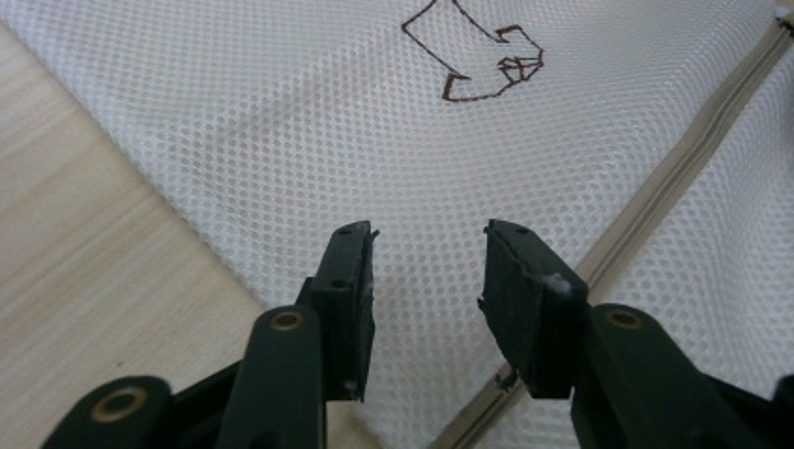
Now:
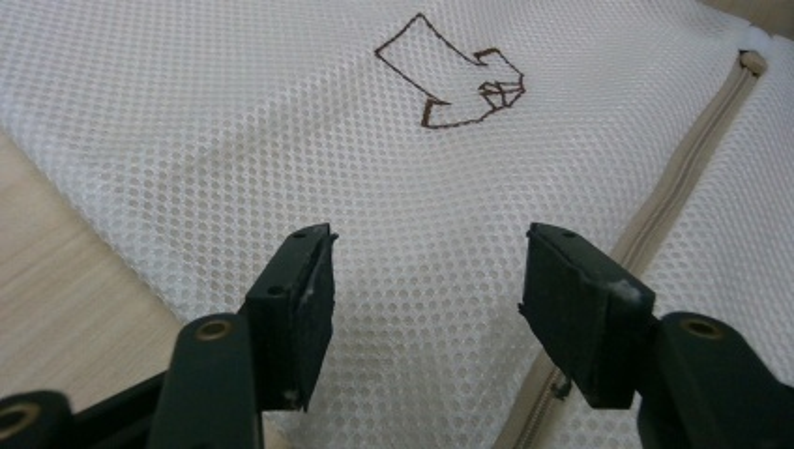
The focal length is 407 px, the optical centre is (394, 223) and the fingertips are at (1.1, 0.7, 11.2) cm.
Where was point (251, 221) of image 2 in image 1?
[286, 181]
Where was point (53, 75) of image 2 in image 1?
[108, 40]
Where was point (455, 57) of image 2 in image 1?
[478, 33]
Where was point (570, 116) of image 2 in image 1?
[585, 89]
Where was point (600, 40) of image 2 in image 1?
[621, 16]
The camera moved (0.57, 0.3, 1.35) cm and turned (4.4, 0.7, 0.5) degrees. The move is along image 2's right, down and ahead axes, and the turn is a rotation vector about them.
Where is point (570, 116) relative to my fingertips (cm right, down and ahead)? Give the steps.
In image 1: (585, 89)
Lens distortion: small
Corrected for the turn = (585, 89) rotated by (-4.4, -0.7, -0.5) degrees = (574, 122)
Shift in y = 122 - 116 = 6 px, too small to triangulate
Estimated depth ≈ 17.6 cm
Right of the camera = (x - centre x) × depth / focal length = (570 - 394) × 17.6 / 407 = 7.6 cm
Down from the camera = (y - centre y) × depth / focal length = (116 - 223) × 17.6 / 407 = -4.6 cm
From the fingertips = (right, down, depth) - fingertips = (7.6, -4.6, 17.6) - (1.1, 0.7, 11.2) = (6.5, -5.3, 6.4) cm
Is that point where the fingertips would close? no
